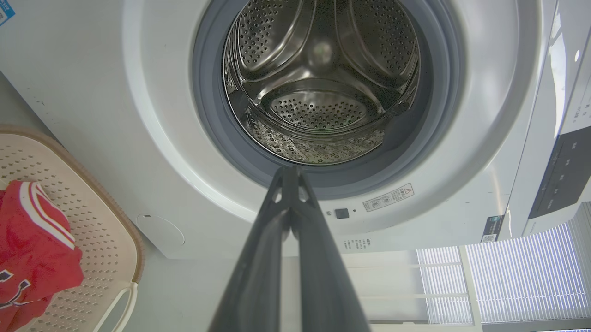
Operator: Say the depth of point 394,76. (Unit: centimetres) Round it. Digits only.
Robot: 61
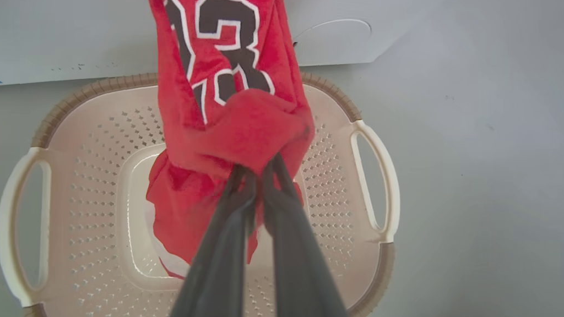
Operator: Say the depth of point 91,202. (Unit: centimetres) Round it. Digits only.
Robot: 28
